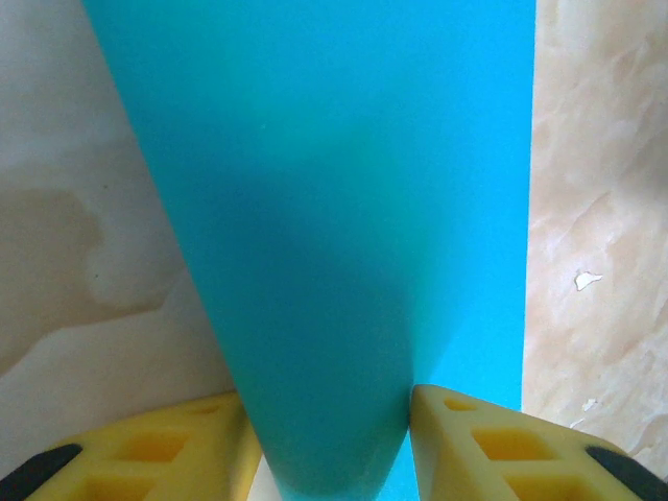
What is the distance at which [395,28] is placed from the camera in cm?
7.1

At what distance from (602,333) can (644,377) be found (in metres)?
0.07

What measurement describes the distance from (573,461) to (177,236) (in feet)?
0.23

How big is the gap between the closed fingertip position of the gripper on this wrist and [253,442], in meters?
0.02

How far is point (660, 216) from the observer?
151 mm

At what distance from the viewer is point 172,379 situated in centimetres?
7.9

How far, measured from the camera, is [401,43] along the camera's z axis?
0.07m

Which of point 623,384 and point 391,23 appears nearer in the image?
point 391,23

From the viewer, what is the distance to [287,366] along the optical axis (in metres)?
0.08

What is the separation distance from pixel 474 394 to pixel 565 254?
5.3 cm

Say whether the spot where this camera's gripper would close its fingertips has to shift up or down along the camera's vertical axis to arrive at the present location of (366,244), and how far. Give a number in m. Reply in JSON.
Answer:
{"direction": "up", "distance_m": 0.036}

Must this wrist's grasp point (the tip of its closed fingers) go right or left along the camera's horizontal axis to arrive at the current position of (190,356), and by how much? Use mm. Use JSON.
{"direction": "left", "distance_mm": 27}

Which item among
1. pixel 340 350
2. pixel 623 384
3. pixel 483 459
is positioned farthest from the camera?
pixel 623 384

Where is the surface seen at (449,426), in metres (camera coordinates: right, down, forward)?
(0.021, 0.030, 0.071)

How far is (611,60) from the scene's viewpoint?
108 millimetres

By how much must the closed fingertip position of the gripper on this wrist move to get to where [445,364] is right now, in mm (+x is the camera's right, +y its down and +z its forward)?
(30, -6, 12)

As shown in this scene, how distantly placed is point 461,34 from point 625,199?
96mm

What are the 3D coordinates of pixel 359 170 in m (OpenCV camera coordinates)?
(0.006, -0.015, 0.075)

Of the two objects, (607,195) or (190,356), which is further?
(607,195)

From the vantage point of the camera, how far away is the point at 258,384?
0.253ft

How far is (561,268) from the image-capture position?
0.13 metres

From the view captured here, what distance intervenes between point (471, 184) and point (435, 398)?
0.05 metres

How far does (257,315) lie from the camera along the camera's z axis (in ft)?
0.24

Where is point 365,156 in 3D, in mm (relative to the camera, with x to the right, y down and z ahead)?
(7, -18, 75)

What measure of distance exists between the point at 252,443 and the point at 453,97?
0.09 meters

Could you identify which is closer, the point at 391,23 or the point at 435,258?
the point at 391,23

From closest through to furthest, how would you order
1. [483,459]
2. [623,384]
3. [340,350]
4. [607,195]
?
[483,459] → [340,350] → [607,195] → [623,384]
